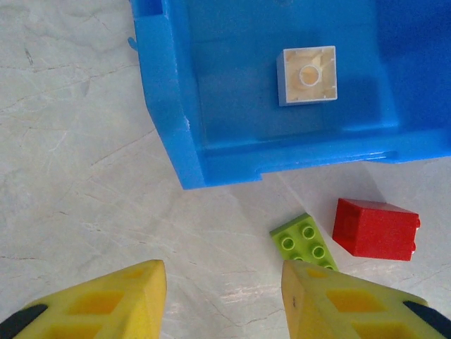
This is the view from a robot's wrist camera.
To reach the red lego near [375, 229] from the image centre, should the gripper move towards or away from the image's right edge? towards
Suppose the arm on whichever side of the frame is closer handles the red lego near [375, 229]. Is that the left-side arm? no
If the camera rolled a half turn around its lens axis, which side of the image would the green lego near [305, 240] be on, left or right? left
